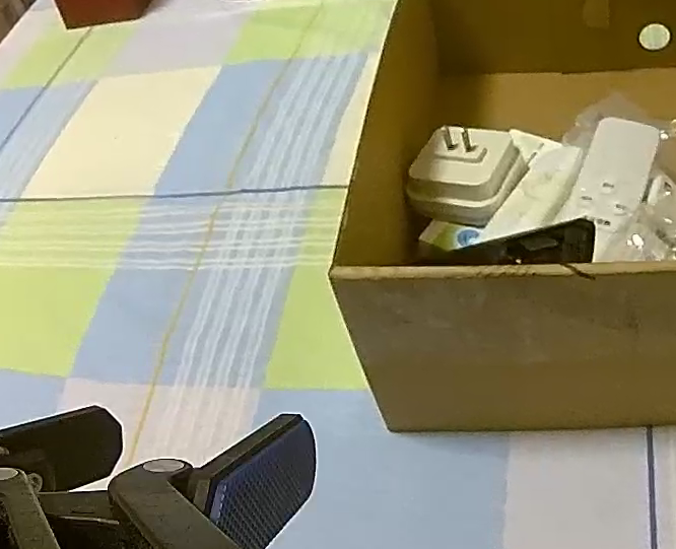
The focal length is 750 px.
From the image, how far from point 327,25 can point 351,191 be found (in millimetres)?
410

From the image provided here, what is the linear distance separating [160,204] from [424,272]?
33.5cm

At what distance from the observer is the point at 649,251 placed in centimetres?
36.6

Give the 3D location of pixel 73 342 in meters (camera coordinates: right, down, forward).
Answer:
(-0.188, 0.048, 0.513)

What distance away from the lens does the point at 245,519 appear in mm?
107

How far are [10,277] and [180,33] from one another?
32.9cm

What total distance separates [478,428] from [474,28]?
33.0 cm

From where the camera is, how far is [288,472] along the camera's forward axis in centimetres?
12.0

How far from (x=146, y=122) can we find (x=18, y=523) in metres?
0.627

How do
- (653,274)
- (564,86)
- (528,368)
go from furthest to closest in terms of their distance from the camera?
1. (564,86)
2. (528,368)
3. (653,274)

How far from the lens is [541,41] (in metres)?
0.564

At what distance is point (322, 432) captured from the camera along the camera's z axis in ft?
1.382

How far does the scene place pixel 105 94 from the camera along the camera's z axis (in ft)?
2.361

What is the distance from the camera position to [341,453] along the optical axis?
409mm

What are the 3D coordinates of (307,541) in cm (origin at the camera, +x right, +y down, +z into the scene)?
(-2.1, 13.7, 38.0)

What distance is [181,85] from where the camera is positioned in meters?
0.696

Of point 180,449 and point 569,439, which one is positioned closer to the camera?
point 569,439

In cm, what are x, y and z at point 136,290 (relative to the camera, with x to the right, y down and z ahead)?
(-14.5, 1.2, 53.2)

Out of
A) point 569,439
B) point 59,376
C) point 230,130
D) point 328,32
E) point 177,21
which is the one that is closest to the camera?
point 569,439

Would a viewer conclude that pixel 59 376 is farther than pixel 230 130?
No

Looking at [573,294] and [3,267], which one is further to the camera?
[3,267]

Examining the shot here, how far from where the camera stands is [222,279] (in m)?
0.518

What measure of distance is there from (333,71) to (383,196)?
28.2 cm
